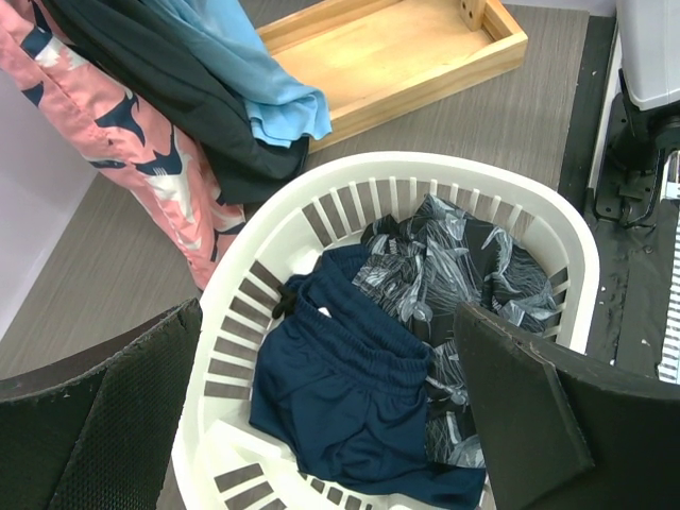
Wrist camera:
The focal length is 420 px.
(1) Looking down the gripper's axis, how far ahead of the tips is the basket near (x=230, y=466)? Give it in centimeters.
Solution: 1.9
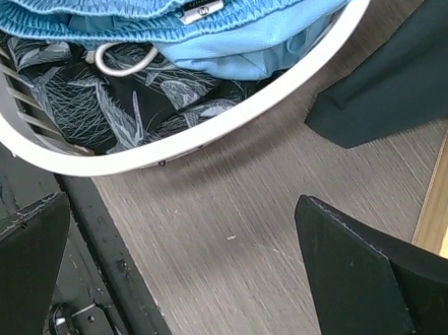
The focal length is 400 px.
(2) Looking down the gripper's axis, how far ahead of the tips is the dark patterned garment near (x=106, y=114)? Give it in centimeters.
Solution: 14.1
